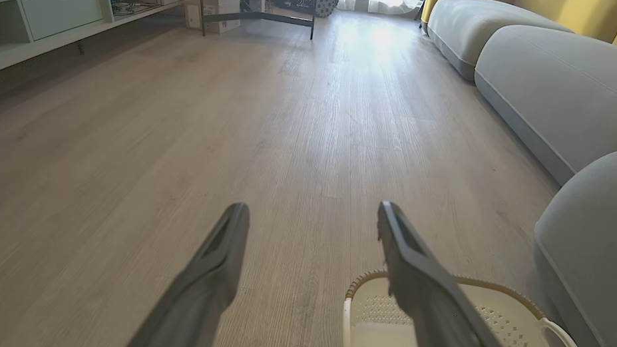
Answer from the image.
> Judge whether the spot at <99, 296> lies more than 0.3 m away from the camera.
yep
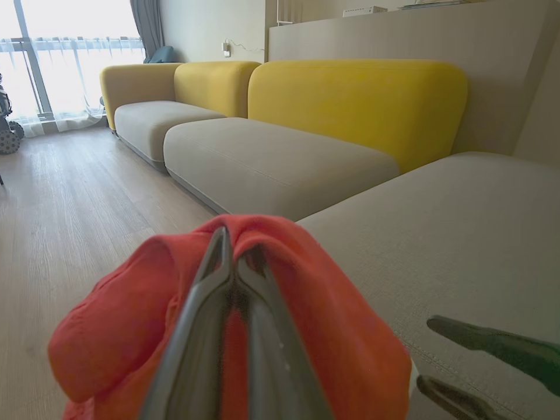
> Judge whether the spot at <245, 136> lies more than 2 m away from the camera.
nope
